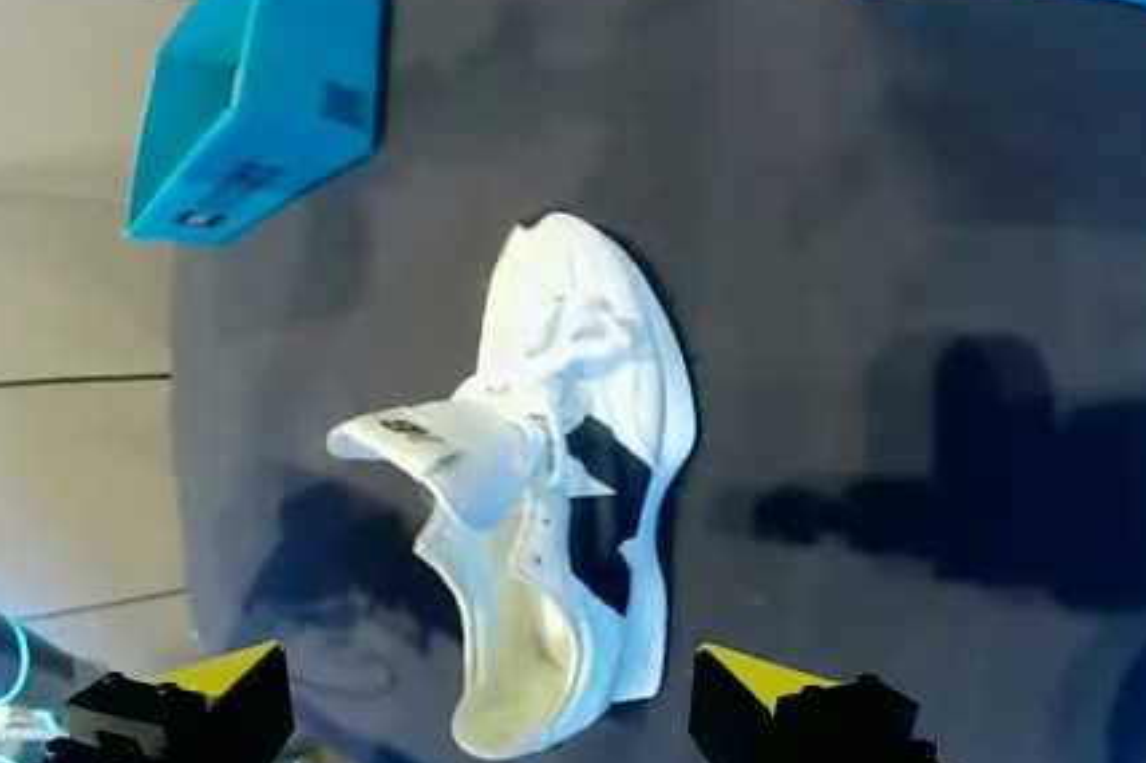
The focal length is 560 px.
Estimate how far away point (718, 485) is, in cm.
28.6
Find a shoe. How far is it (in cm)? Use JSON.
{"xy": [552, 488], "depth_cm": 24.3}
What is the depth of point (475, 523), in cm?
19.7
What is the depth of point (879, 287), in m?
0.218
